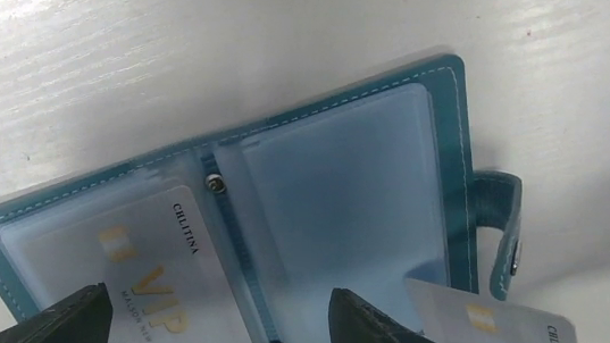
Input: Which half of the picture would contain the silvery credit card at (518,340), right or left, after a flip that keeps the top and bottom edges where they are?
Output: Left.
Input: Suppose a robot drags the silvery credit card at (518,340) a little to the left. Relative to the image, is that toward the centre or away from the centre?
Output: Toward the centre.
